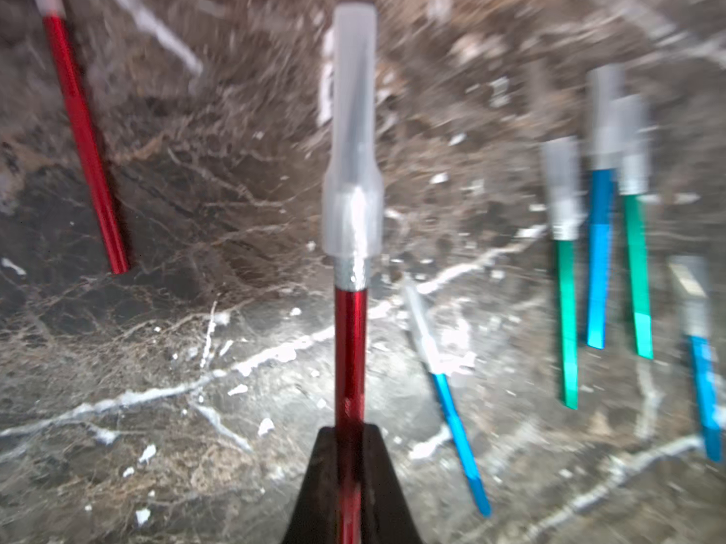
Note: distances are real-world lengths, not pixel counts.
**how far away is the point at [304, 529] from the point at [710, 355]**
0.30 meters

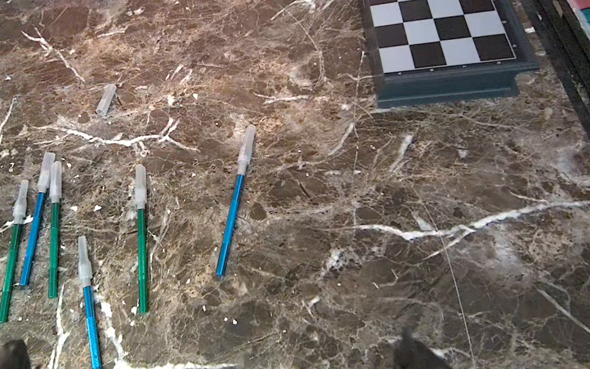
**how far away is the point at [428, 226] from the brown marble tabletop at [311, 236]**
0.10 meters

